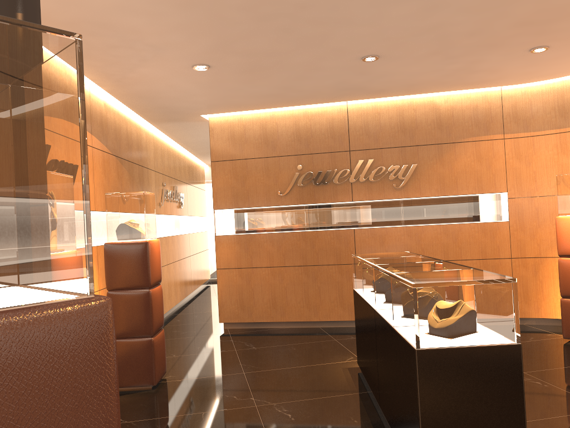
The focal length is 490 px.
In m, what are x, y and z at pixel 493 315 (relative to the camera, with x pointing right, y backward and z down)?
(1.19, -2.82, 0.58)

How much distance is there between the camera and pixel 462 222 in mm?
6992

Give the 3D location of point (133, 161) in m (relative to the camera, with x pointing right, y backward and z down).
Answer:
(-2.24, -7.32, -0.77)

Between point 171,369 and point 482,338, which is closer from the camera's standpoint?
point 482,338

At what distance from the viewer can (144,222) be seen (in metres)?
5.02

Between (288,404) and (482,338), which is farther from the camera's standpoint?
(288,404)

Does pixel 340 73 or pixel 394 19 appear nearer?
pixel 394 19

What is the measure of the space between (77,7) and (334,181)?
435cm

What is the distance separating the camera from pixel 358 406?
4.23 metres

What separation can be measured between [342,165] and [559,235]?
2963mm

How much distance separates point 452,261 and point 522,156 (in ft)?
5.68

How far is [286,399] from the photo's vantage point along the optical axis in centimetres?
448

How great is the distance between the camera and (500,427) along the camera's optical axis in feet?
9.21

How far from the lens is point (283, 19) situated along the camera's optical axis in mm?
4143

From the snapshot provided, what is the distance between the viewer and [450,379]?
2.81m

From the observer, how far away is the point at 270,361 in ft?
18.8

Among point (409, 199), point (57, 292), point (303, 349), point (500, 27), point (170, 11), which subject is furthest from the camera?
point (409, 199)

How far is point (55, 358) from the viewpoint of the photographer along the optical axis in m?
0.84

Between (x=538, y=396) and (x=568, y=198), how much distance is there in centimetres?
265

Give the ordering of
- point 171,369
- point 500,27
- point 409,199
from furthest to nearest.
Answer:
point 409,199, point 171,369, point 500,27

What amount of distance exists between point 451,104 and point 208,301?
20.7ft

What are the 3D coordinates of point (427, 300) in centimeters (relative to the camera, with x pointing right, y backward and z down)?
(81, -282, 49)

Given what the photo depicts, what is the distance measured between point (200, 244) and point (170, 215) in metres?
3.30
